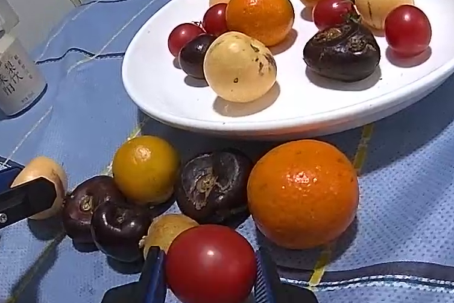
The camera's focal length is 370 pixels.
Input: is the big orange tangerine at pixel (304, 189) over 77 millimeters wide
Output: Nope
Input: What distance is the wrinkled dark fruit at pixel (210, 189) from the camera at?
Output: Approx. 170 millimeters
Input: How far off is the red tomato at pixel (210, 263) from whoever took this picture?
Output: Approx. 109 millimeters
